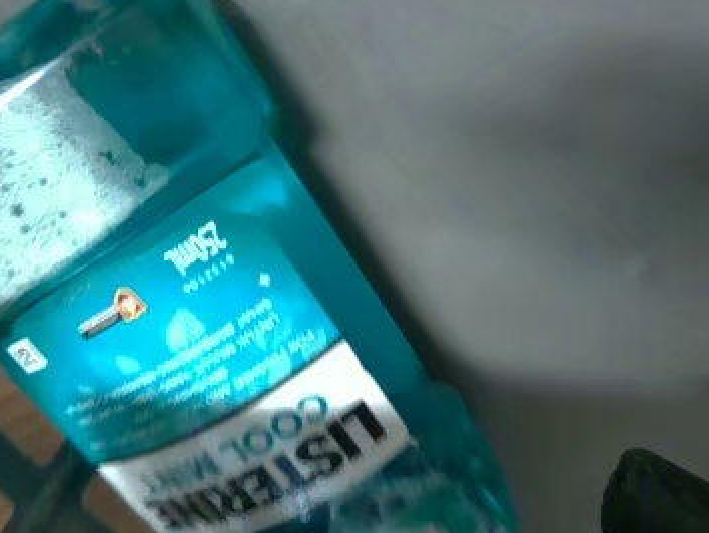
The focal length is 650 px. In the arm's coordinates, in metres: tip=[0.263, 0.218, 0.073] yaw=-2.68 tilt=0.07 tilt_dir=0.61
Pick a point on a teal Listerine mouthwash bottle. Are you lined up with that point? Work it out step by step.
Teal Listerine mouthwash bottle: pixel (185, 325)
Going straight down, the gripper lands at: (292, 383)
Gap right in the picture ≈ -0.019 m
Gap up in the picture ≈ 0.012 m
Picture right, in the arm's axes = (cos(yaw), sin(yaw)) = (cos(-2.68), sin(-2.68)) = (-0.895, -0.445)
Picture up, in the arm's axes = (-sin(yaw), cos(yaw)) = (0.445, -0.895)
Move = gap right * picture right + gap up * picture up = -0.019 * (-0.895, -0.445) + 0.012 * (0.445, -0.895) = (0.022, -0.002) m
Target = tip + move = (0.263, 0.218) + (0.022, -0.002) = (0.285, 0.216) m
Distance to move = sqrt(0.022^2 + (-0.002)^2) = 0.022 m
Lined up (within 0.02 m)? 0.022 >= 0.02, so no
